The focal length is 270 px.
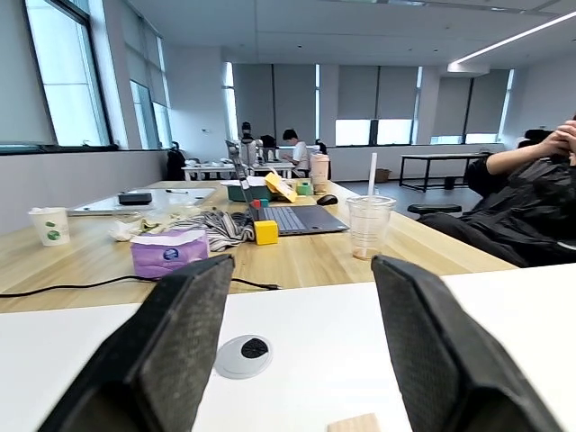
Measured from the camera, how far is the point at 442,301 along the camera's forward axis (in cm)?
6.4

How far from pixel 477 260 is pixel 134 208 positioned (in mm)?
944

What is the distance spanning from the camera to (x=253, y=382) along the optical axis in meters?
0.242

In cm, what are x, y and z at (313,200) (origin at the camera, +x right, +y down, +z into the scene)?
(6.7, -13.3, 101.4)

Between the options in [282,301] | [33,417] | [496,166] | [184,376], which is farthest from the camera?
[496,166]

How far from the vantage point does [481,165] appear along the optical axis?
0.965 metres

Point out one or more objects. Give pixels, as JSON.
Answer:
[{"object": "round cable port", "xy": [244, 355]}]

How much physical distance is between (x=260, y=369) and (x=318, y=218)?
53.9 centimetres

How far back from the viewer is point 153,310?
0.061 metres

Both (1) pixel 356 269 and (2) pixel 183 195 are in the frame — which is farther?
(2) pixel 183 195

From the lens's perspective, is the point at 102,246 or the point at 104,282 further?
the point at 102,246

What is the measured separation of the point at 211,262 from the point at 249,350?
22.0cm

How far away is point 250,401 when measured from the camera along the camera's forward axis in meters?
0.224

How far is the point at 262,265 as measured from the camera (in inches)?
19.49

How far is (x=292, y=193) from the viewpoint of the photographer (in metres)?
1.035

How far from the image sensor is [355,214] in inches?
21.58

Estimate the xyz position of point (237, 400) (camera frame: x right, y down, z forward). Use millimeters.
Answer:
(-48, 136, 225)
